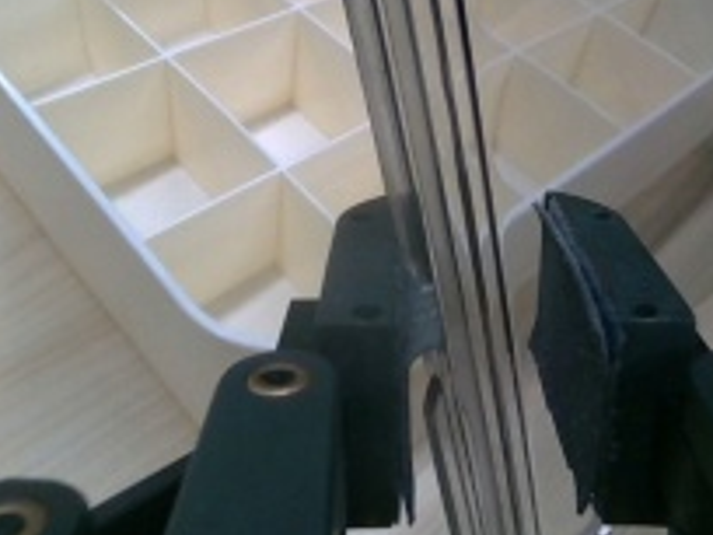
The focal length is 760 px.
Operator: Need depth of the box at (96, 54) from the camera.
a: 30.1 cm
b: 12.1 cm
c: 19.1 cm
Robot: a
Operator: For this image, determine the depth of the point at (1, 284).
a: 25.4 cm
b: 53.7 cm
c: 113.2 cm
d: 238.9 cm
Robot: a
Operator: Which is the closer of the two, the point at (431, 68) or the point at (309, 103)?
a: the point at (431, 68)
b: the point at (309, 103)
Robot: a
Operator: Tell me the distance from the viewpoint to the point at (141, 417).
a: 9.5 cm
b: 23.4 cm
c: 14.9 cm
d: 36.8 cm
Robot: b
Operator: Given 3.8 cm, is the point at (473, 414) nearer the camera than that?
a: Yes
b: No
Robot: b
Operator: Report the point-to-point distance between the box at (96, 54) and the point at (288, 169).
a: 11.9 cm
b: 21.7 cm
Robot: a
